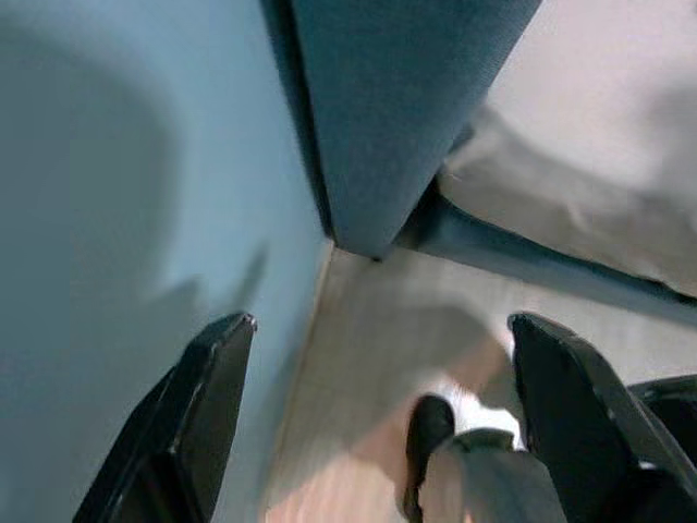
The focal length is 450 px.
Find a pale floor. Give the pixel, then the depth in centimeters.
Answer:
(370,339), 67.5 centimeters

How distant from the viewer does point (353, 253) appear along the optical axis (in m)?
0.676

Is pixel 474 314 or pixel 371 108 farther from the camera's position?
pixel 474 314

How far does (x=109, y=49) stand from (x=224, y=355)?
7.3 cm

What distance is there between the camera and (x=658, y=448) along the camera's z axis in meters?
0.067

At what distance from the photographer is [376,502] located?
639mm

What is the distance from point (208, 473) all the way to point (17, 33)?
84 millimetres

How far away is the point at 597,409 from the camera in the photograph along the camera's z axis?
0.248 ft

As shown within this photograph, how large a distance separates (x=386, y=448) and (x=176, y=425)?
63.6cm

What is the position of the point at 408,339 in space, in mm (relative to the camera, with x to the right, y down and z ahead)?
(86, 122, 683)

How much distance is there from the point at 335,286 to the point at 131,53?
0.585 m

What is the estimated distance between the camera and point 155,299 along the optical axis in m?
0.144

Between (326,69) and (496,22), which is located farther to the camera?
(326,69)

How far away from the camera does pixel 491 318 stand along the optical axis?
684 millimetres

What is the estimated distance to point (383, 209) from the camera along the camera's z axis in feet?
1.342

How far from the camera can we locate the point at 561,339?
9.1 centimetres

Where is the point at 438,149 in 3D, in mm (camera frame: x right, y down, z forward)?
(50, -65, 263)

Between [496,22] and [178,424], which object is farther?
[496,22]
